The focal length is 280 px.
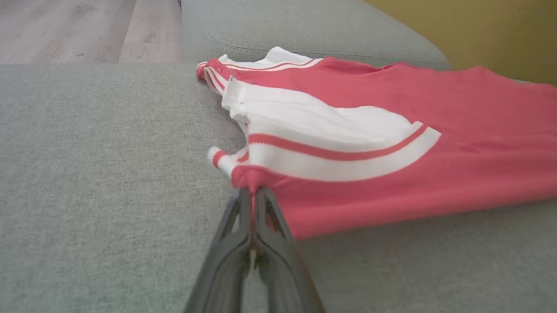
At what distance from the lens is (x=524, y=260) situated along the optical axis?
0.544ft

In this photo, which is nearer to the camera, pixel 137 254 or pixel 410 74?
pixel 137 254

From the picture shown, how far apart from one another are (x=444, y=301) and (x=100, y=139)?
0.217 metres

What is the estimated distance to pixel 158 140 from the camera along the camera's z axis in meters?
0.184

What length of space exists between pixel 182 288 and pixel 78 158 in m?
0.107

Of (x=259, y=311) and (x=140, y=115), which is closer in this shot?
(x=259, y=311)

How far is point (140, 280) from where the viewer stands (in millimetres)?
115

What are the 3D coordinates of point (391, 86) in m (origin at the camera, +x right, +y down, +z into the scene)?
(0.118, -0.073, 0.311)

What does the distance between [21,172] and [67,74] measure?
0.477ft

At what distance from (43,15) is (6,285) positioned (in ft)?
5.942

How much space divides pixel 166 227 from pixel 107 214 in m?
0.032

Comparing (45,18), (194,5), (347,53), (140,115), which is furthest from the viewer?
(45,18)

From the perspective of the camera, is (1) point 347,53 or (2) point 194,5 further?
(2) point 194,5

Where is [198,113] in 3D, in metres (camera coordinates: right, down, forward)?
(-0.062, -0.034, 0.218)

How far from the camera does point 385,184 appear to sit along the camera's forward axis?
0.153 m

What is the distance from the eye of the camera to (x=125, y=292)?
11.0 centimetres

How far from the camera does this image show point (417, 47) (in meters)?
0.632

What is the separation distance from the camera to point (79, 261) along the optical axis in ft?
0.376

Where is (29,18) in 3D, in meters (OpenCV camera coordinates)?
(-1.233, -0.694, 1.291)

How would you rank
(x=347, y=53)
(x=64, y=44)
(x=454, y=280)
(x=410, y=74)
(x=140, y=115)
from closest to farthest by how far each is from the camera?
(x=454, y=280) < (x=140, y=115) < (x=410, y=74) < (x=347, y=53) < (x=64, y=44)

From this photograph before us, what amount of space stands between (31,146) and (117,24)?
1.561 metres

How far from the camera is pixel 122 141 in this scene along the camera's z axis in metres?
0.177

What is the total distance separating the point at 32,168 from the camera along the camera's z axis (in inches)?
5.83
